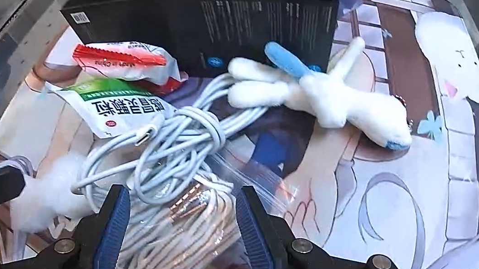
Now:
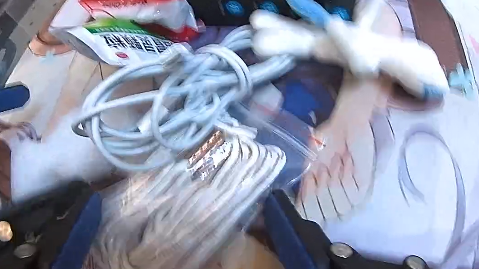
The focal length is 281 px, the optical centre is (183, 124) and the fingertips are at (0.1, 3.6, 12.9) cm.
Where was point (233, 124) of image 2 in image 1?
[211, 178]
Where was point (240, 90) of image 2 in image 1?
[215, 146]
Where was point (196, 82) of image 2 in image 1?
[174, 144]
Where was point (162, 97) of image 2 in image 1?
[143, 163]
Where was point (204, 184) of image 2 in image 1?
[182, 230]
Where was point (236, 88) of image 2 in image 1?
[211, 144]
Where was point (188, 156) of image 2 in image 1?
[169, 205]
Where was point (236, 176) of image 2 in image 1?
[211, 224]
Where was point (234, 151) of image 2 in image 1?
[210, 204]
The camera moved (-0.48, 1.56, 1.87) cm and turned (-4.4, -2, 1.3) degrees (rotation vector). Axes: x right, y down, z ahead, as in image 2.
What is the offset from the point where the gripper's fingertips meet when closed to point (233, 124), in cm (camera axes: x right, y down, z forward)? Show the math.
Match in image 1: (211, 178)
Lens distortion: too large to triangulate
Depth by eye ≈ 13.9 cm
Right of the camera = (x - centre x) · depth / focal length = (233 - 183) · 13.9 / 281 = 2.5 cm
Down from the camera = (y - centre y) · depth / focal length = (124 - 124) · 13.9 / 281 = 0.0 cm
From the fingertips = (right, down, depth) - fingertips = (2.5, 0.0, 13.9) - (0.1, 3.6, 12.9) = (2.4, -3.6, 1.0) cm
Would the fingertips close on that exact spot? no
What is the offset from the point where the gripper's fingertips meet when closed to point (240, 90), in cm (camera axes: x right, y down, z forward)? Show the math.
Match in image 1: (215, 146)
Lens distortion: small
Corrected for the turn = (215, 146) rotated by (4.4, 2, -1.3) degrees = (225, 124)
Parallax in y = 124 - 90 = 34 px
Pixels from centre = 124 - 124 = 0 px
Depth = (focal length · move down - pixels from centre · move ahead) / parallax = (281 · 1.56 - 0 · 1.87) / 34 = (438.36 - 0) / 34 = 438.36 / 34 = 12.9 cm
Right of the camera = (x - centre x) · depth / focal length = (240 - 183) · 12.9 / 281 = 2.6 cm
Down from the camera = (y - centre y) · depth / focal length = (90 - 124) · 12.9 / 281 = -1.6 cm
From the fingertips = (right, down, depth) - fingertips = (2.6, -1.6, 12.9) - (0.1, 3.6, 12.9) = (2.5, -5.2, 0.0) cm
Would the fingertips close on that exact spot? no
